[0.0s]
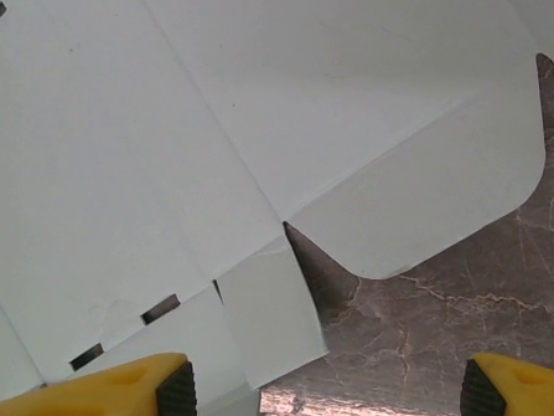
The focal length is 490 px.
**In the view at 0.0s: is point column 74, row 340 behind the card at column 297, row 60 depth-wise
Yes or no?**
yes

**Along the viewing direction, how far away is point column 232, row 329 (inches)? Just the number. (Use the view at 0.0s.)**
7.7

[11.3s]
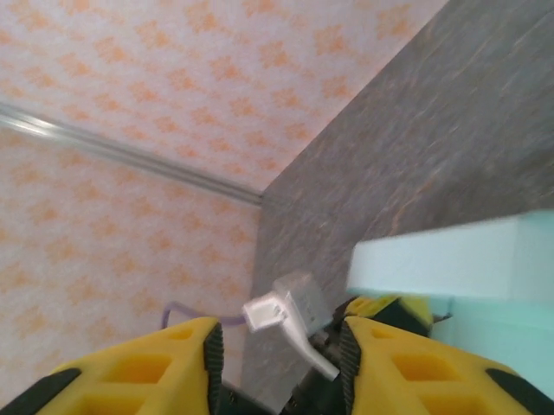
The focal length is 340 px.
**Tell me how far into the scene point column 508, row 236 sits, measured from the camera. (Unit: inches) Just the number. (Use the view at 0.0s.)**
5.9

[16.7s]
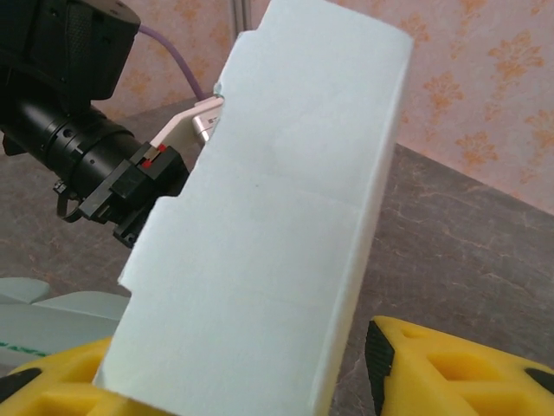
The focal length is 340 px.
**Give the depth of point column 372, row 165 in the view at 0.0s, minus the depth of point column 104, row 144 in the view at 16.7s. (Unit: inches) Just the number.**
-2.7

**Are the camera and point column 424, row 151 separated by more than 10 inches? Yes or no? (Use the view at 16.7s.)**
yes

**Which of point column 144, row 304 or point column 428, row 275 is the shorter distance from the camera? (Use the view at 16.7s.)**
point column 144, row 304

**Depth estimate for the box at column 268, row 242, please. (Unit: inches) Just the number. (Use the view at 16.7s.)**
2.4

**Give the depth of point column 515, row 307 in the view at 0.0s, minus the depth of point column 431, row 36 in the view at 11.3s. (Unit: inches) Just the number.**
-11.9

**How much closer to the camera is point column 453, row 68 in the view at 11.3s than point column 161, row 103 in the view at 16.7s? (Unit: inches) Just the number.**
14.4

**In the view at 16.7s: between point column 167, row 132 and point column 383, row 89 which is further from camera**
point column 167, row 132

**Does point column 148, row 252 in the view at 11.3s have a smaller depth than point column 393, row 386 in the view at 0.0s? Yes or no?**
no

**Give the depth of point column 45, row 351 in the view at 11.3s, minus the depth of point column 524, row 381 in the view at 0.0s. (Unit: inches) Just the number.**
21.4

